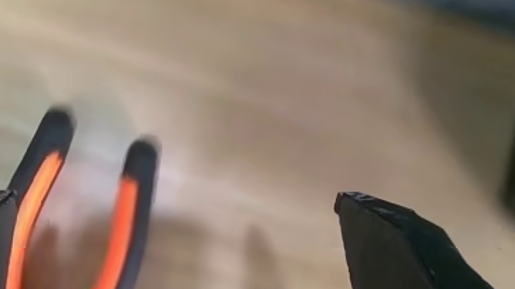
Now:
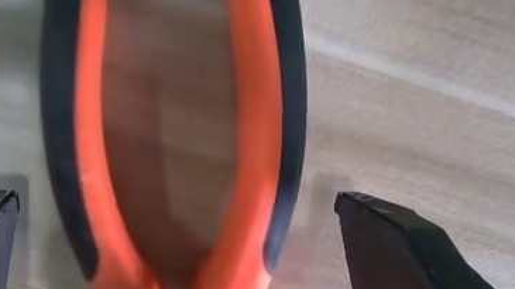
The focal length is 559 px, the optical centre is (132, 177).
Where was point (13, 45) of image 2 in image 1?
out of view
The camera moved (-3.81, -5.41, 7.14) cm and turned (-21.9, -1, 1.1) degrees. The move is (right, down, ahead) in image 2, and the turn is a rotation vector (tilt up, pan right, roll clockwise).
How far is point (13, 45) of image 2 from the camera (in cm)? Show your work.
Match in image 1: out of view, so can't triangulate
Depth ~ 12.6 cm
